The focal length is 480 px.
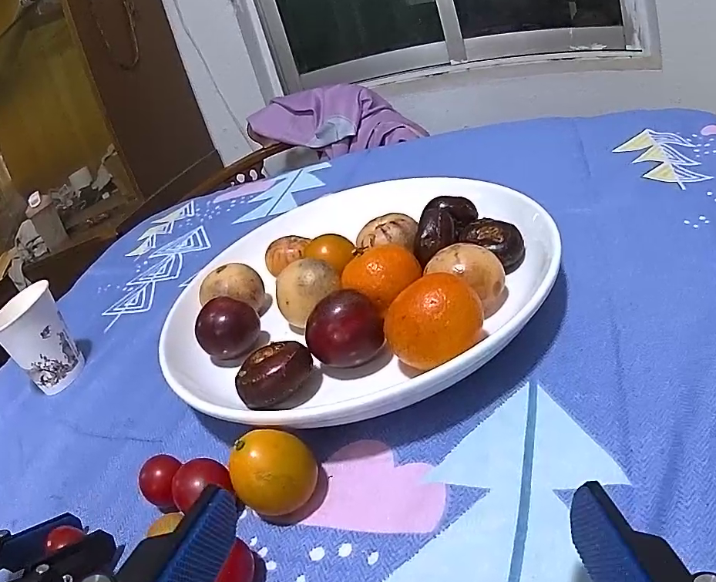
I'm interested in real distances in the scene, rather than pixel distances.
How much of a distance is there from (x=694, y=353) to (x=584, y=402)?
0.226 feet

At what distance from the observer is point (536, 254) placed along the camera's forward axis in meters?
0.27

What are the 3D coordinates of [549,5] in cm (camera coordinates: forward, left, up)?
(112.7, -52.2, 86.2)

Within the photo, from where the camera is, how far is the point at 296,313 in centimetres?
27.2

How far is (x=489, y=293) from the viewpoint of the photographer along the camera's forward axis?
0.794 ft

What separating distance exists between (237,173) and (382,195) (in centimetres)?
89.1

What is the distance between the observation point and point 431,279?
0.21 meters

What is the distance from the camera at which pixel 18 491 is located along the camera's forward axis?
0.850ft

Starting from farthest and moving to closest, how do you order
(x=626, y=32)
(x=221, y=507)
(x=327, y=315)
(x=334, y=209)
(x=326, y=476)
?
1. (x=626, y=32)
2. (x=334, y=209)
3. (x=327, y=315)
4. (x=326, y=476)
5. (x=221, y=507)

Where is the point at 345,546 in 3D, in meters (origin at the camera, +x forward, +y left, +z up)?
(0.171, 0.007, -0.102)

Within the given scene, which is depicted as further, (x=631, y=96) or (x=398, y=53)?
(x=398, y=53)

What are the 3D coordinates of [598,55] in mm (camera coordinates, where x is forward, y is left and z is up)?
(1100, -644, 692)

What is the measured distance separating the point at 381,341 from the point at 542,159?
305mm

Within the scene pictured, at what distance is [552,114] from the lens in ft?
3.93

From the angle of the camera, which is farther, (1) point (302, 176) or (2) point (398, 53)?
(2) point (398, 53)

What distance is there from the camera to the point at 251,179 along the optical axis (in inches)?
47.82

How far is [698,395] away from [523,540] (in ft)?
0.36

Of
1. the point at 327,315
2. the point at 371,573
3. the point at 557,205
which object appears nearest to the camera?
the point at 371,573

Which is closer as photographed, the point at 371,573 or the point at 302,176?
the point at 371,573

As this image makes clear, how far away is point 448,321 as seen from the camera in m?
0.20

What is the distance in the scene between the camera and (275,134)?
1143mm

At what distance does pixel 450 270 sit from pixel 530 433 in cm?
9.3

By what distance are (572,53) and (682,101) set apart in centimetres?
34.4
